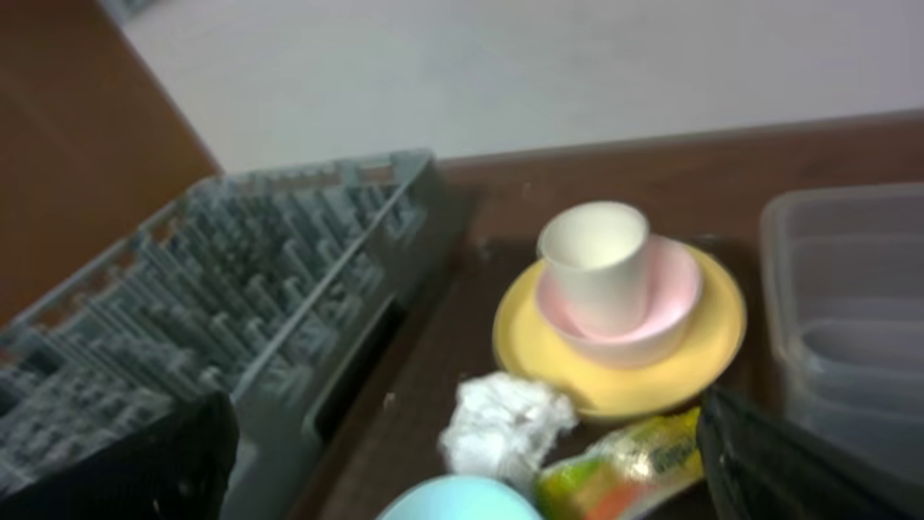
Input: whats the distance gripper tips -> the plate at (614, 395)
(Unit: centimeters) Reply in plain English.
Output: Measured at the fingertips, my distance to the plate at (614, 395) is 26.5cm.
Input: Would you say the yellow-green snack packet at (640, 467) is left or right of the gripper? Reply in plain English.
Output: To reach the yellow-green snack packet at (640, 467), the hand has to go right.
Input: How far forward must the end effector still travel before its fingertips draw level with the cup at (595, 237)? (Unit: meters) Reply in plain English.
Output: For the fingertips to be even with the cup at (595, 237), the arm must advance 0.257m.
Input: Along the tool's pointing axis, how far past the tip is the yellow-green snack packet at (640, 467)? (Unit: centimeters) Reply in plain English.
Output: Measured along the approach axis, the fingertips are short of the yellow-green snack packet at (640, 467) by 13.3cm.
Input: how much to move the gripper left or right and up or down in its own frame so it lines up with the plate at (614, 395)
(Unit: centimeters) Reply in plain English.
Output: To line the gripper up with the plate at (614, 395) in its own frame, it should move 10.9cm to the right and 15.2cm down.
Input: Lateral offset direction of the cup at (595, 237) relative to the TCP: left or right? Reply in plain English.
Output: To center on the cup at (595, 237), the arm must translate right.
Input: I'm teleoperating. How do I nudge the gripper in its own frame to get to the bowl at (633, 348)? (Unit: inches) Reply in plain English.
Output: Measured from the fingertips in the gripper's frame, the bowl at (633, 348) lies 4.6in to the right, 4.5in down and 7.5in forward.
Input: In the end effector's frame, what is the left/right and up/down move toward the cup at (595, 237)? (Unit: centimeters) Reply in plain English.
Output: In the gripper frame, pointing the fingers straight at the cup at (595, 237) calls for a shift of 10.2cm to the right and 6.2cm down.
